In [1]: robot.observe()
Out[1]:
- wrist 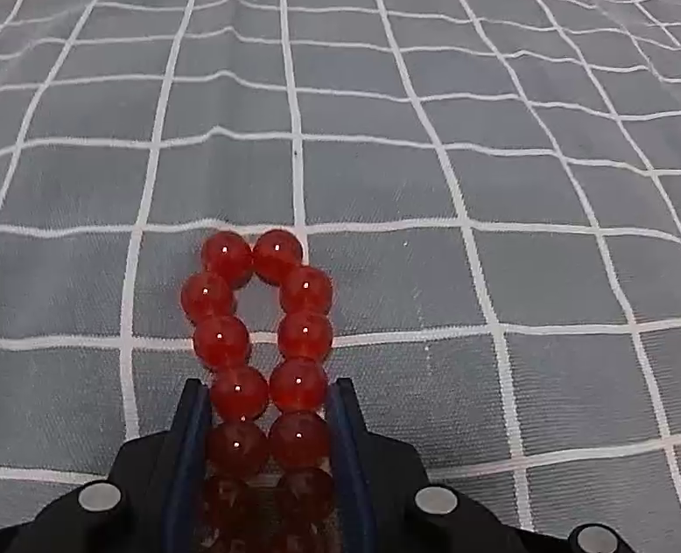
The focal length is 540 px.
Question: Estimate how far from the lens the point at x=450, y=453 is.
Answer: ~12.5 centimeters

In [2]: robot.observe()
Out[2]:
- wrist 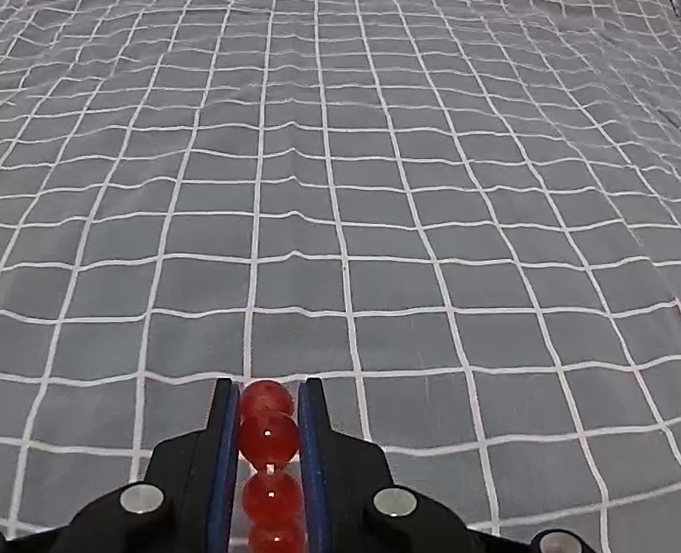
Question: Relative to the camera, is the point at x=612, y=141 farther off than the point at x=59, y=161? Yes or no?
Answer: yes

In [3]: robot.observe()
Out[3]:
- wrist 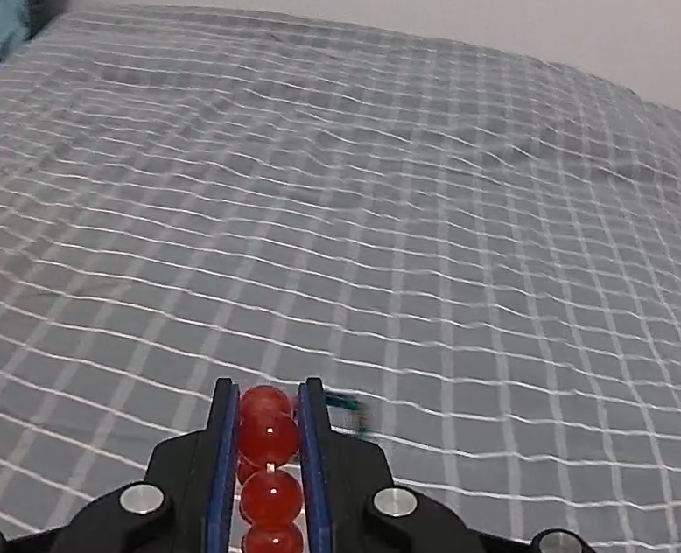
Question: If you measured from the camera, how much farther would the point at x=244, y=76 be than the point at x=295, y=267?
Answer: ~36.0 centimeters

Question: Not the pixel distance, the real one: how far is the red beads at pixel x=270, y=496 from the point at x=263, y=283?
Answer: ~40.5 centimeters

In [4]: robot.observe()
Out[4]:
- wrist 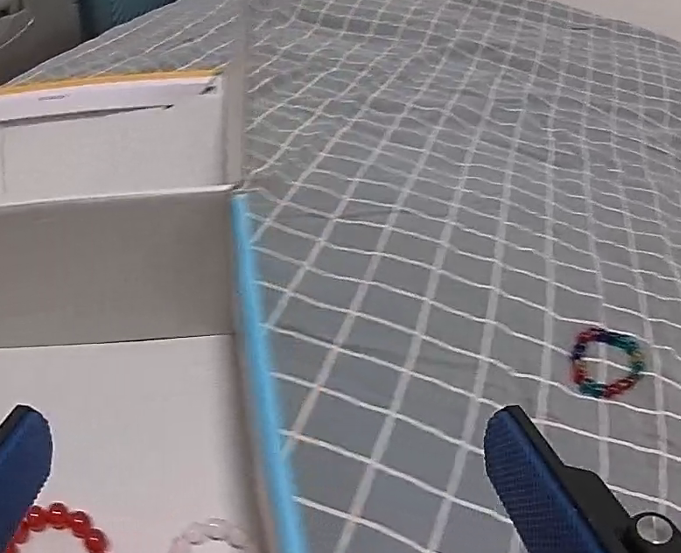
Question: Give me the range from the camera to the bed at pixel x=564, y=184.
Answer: ~59.3 centimeters

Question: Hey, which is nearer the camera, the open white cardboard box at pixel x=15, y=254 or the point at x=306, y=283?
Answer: the open white cardboard box at pixel x=15, y=254

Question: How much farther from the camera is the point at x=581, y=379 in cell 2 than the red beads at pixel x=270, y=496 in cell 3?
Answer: 13.2 centimeters

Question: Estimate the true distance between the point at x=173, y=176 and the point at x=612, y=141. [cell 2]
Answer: ~35.4 centimeters

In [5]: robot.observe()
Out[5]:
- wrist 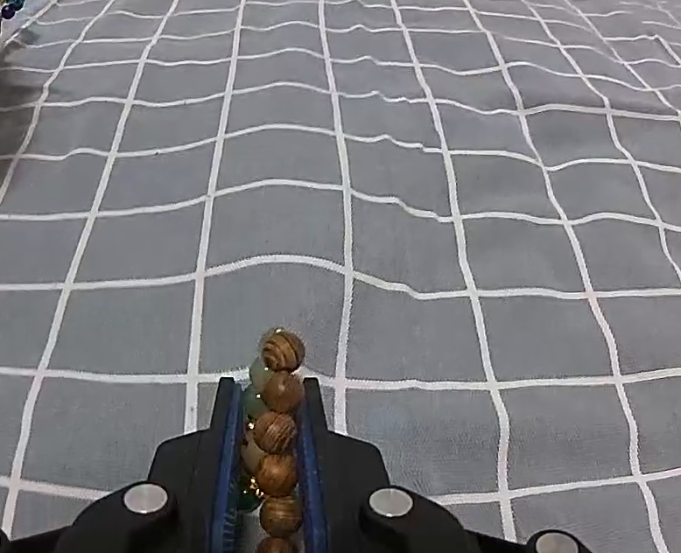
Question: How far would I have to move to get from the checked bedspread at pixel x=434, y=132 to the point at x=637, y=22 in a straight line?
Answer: ~24.6 centimeters

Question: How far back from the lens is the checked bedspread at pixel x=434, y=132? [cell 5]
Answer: ~23.7 centimeters

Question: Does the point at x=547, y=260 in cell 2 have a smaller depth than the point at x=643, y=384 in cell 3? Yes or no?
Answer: yes

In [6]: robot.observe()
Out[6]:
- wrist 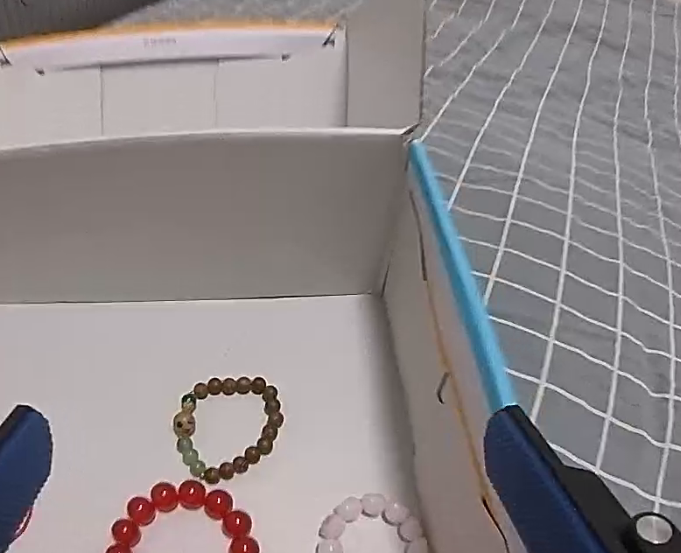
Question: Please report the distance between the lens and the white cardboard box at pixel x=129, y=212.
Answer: ~27.3 centimeters

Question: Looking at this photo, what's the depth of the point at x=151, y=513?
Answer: ~23.3 centimeters

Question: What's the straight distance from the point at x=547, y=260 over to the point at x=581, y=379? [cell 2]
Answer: ~8.3 centimeters

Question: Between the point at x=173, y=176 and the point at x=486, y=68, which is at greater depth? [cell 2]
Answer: the point at x=486, y=68

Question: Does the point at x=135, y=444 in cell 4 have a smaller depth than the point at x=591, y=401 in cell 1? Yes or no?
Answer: no

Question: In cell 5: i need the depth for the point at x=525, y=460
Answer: ~15.1 centimeters

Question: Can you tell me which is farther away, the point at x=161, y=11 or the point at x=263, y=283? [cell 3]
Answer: the point at x=161, y=11

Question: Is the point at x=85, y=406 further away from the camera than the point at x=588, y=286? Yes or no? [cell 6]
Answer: no

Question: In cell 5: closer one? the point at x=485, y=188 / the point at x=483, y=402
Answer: the point at x=483, y=402

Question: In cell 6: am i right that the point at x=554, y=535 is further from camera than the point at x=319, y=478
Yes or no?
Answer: no

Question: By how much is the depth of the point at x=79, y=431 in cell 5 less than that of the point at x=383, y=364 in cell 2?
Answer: 10.1 centimeters

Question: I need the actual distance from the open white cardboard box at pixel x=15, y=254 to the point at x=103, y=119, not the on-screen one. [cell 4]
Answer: ~23.6 centimeters

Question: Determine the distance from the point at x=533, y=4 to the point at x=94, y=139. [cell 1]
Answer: ~24.6 centimeters

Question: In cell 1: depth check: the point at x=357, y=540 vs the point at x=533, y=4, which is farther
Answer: the point at x=533, y=4

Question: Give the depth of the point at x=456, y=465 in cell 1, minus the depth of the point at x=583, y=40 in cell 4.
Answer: -78.5 centimeters

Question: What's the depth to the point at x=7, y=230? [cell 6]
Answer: ~26.8 centimeters

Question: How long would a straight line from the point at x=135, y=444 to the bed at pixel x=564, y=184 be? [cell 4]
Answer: ~53.1 centimeters

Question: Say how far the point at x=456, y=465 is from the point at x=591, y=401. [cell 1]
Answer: ~4.3 centimeters

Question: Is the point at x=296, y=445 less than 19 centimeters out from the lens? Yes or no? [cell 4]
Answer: no

